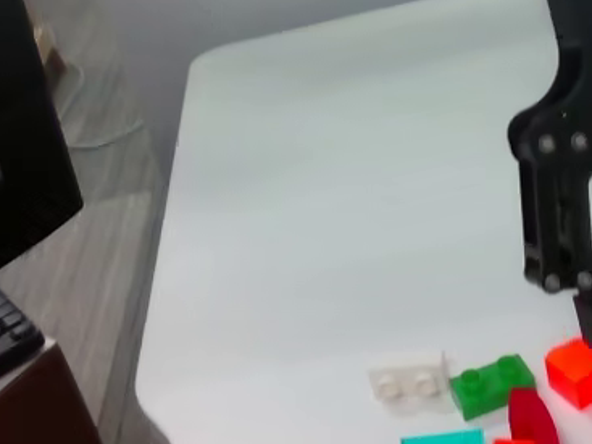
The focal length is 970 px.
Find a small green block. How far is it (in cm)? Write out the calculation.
Location: (481, 389)
Edges: (454, 400), (530, 371)
Apparent size = sqrt((530 - 454)^2 + (400 - 371)^2) = 81 px
Physical size: about 3.2 cm
Depth = focal length * physical size / apparent size = 970 * 3.2 / 81 = 38.3 cm
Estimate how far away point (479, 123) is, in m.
0.582
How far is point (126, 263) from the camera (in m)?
1.823
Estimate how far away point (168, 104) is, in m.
0.848
